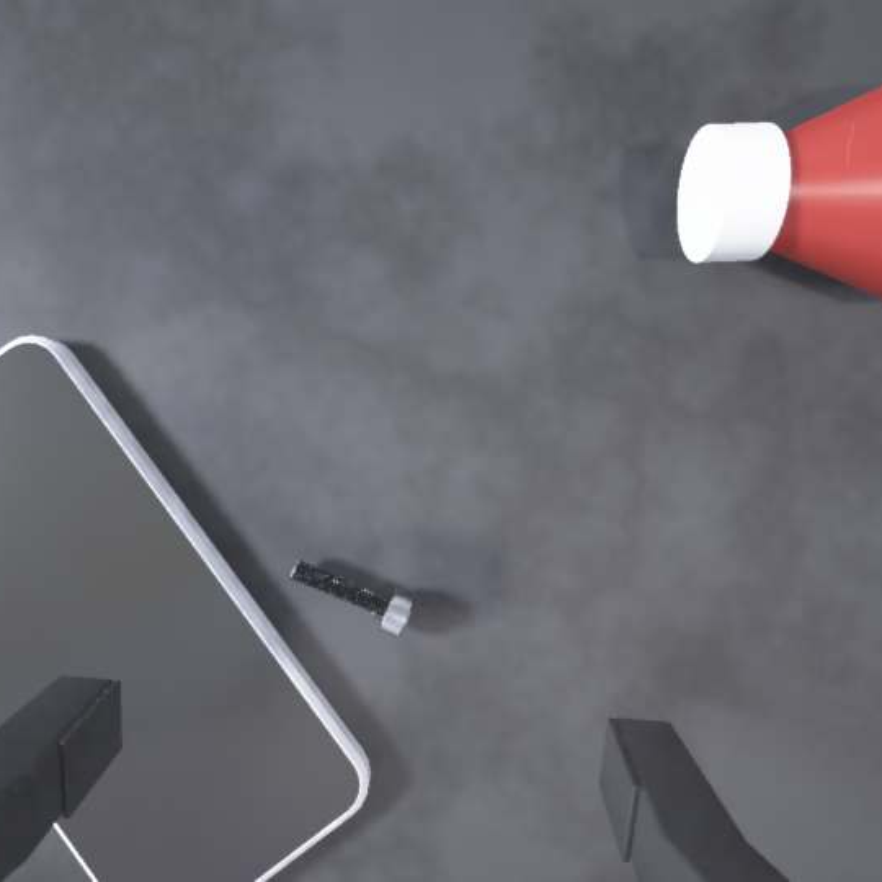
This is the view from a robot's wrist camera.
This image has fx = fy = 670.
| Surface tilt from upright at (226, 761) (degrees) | 90 |
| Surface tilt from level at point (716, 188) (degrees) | 90 |
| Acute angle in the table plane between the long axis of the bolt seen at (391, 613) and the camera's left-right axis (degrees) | 23 |
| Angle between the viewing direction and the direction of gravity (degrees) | 2 |
